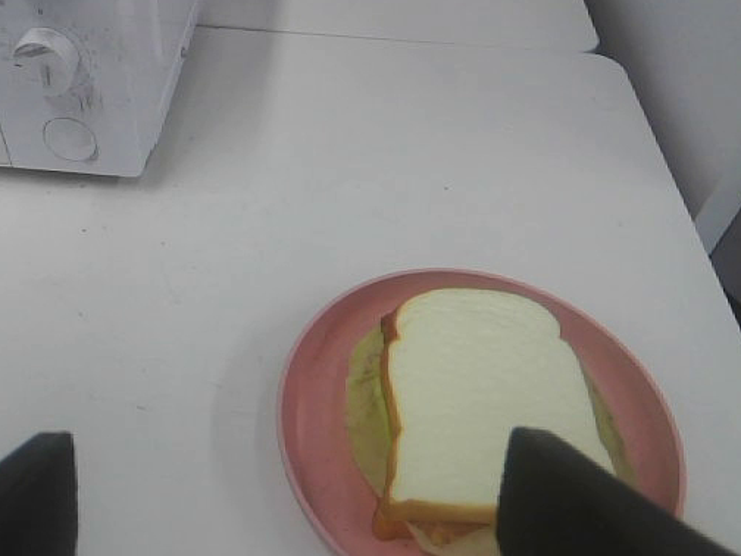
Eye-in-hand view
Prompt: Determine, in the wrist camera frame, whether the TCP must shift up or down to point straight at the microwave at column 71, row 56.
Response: up

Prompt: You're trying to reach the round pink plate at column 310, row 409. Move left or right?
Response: right

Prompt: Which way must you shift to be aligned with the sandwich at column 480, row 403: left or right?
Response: right

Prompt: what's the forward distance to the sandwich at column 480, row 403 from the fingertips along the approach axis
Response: about 21.1cm

